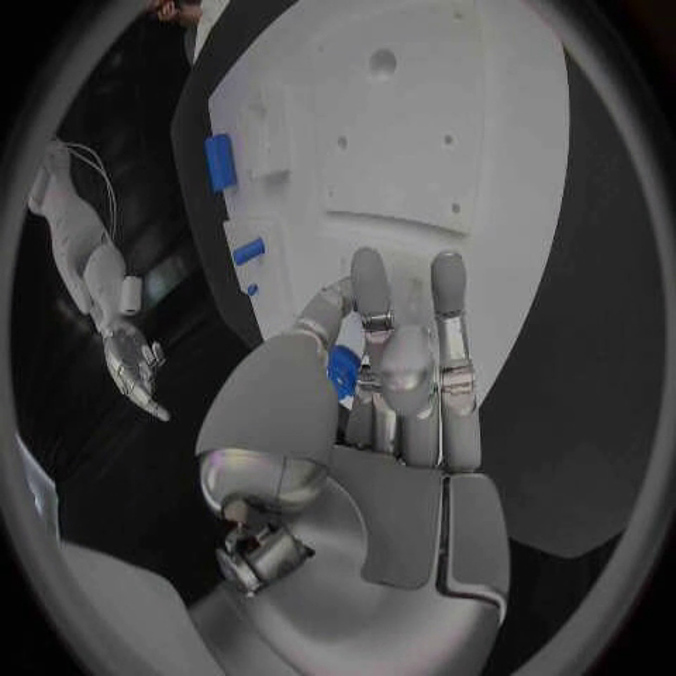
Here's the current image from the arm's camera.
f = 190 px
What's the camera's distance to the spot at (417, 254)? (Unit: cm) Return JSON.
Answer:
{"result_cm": 11.7}
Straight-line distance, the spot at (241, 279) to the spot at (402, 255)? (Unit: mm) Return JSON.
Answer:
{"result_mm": 284}
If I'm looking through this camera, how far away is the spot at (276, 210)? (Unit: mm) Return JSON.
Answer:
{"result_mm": 186}
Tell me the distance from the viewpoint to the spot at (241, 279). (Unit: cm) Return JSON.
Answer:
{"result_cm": 30.1}
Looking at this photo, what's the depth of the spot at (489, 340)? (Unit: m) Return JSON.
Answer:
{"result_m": 0.116}
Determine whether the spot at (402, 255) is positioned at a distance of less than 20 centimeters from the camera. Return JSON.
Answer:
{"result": true}
